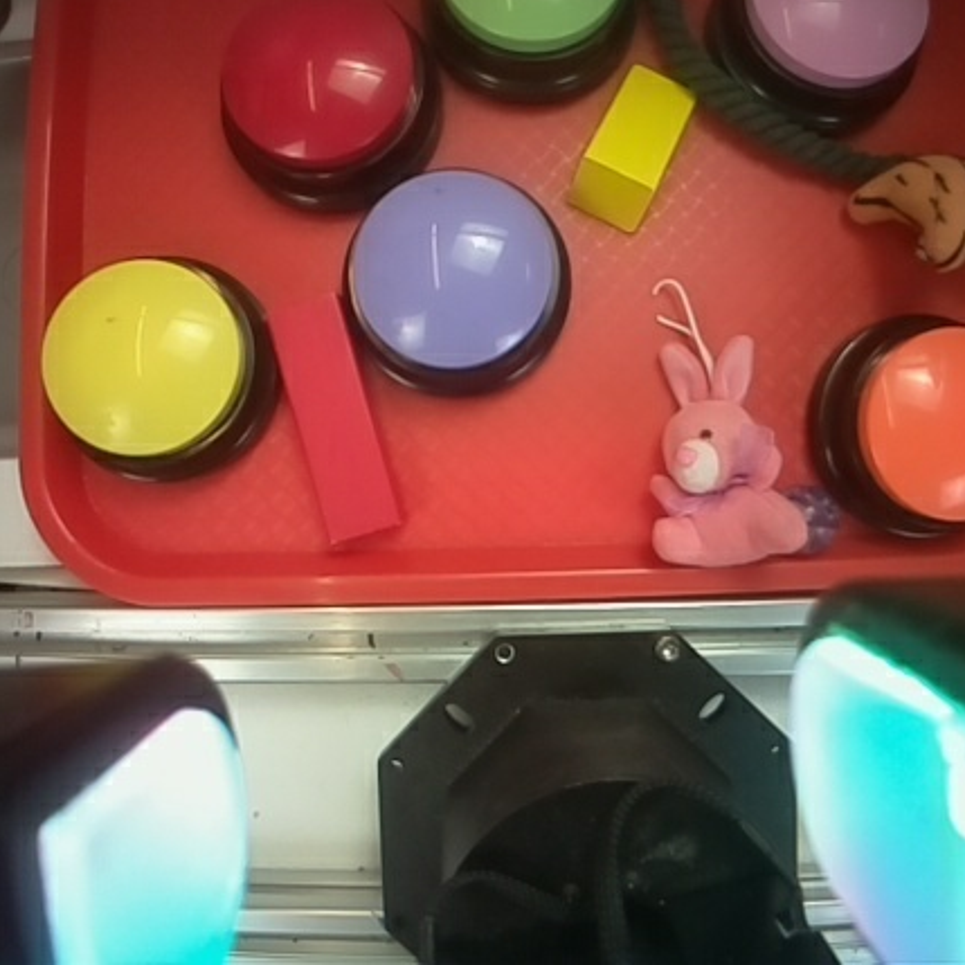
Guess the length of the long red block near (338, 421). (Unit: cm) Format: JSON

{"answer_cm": 9.2}

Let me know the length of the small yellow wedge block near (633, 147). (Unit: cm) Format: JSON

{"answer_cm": 6.5}

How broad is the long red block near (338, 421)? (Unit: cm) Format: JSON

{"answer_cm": 2.8}

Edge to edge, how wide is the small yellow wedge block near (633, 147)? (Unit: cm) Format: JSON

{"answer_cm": 3.0}

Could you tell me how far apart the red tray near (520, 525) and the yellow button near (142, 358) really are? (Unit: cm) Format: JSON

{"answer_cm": 15.1}

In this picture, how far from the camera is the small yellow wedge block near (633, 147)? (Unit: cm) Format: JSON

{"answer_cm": 27.7}

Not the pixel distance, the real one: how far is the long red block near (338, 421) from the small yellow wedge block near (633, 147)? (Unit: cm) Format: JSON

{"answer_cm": 15.1}

